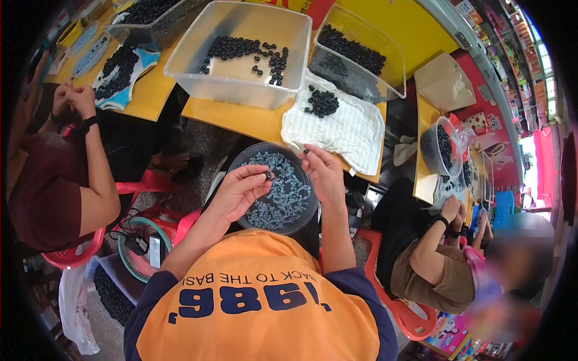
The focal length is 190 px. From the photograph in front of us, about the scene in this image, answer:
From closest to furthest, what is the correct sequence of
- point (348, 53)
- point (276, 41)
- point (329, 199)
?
point (329, 199) < point (276, 41) < point (348, 53)

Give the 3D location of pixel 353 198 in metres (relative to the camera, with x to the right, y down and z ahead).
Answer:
(0.266, 0.087, 0.784)

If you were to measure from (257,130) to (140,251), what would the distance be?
594mm

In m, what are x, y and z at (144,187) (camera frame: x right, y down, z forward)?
(-0.527, 0.031, 0.502)

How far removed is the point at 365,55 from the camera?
55.0 centimetres

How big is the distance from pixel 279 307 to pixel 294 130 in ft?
1.320

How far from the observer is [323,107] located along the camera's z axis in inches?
19.08

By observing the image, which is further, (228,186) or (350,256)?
(350,256)

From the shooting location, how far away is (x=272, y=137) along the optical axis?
453 mm

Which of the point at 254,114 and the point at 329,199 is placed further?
the point at 254,114

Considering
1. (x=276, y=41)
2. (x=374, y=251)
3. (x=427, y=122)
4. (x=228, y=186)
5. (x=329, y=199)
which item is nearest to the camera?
(x=228, y=186)

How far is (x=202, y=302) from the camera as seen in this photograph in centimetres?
18.6

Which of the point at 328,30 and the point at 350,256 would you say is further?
the point at 328,30

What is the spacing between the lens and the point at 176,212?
0.785 metres

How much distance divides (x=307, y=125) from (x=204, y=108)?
279 millimetres

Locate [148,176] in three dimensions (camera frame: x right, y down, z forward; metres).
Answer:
(-0.523, -0.008, 0.524)

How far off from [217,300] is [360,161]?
19.19 inches

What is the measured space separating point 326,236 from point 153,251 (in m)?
0.588

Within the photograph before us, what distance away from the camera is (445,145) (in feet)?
1.826

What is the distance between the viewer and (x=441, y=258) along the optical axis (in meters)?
0.409

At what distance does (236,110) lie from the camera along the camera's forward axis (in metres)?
0.443

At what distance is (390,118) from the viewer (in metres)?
1.140

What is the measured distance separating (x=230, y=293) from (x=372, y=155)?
1.712 feet
